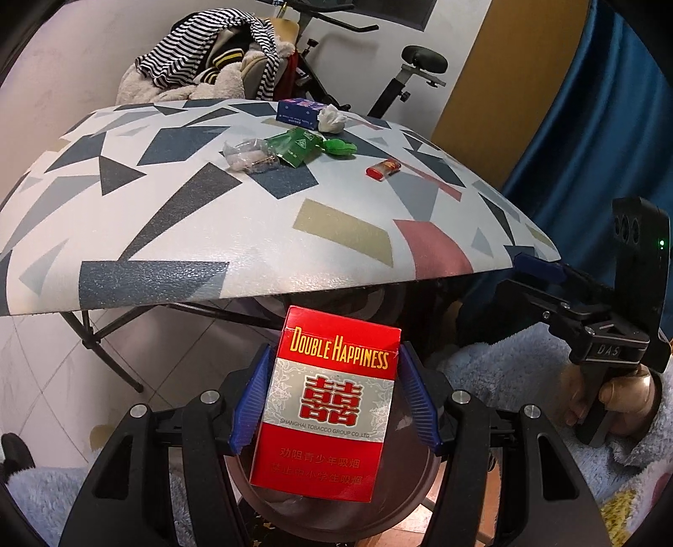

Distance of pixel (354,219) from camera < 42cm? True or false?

True

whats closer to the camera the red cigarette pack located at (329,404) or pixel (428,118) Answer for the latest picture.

The red cigarette pack located at (329,404)

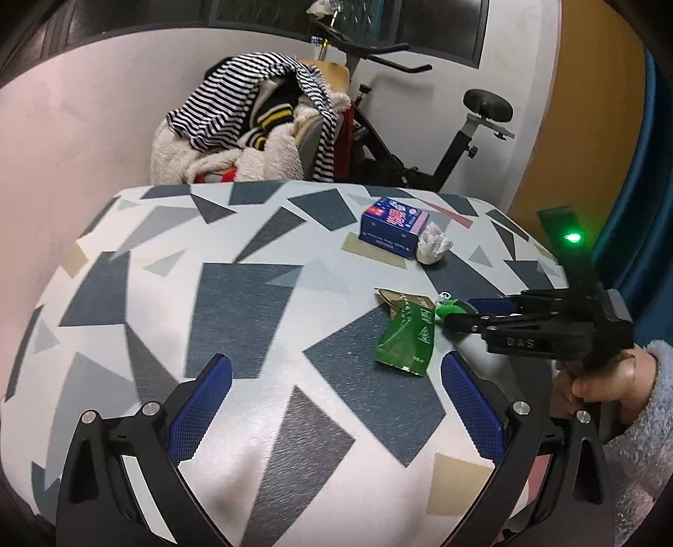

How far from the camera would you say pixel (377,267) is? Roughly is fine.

Approximately 31cm

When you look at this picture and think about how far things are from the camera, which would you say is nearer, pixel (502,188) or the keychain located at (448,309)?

The keychain located at (448,309)

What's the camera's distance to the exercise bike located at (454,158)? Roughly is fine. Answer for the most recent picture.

Approximately 86cm

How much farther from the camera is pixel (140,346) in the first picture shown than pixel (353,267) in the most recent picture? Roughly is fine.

21cm

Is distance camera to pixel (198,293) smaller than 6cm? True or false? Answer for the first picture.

False

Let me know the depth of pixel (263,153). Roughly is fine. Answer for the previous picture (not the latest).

Approximately 24cm

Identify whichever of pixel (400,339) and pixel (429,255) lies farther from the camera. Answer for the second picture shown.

Pixel (429,255)

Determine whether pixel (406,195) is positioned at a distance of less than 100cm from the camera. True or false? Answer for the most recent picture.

True

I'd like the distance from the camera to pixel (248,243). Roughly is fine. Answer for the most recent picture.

Approximately 32cm

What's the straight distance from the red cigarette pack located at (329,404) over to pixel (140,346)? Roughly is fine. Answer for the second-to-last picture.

Approximately 67cm

